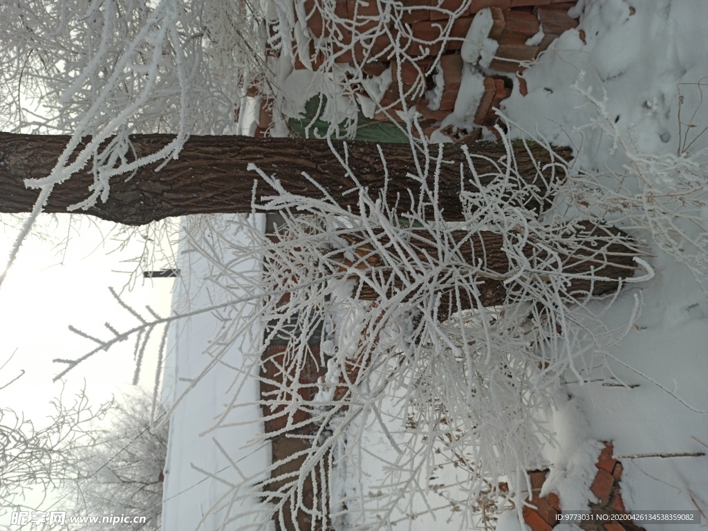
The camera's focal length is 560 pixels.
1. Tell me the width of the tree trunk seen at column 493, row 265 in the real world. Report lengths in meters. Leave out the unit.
0.24
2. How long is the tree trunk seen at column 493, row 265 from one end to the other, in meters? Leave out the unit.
1.05
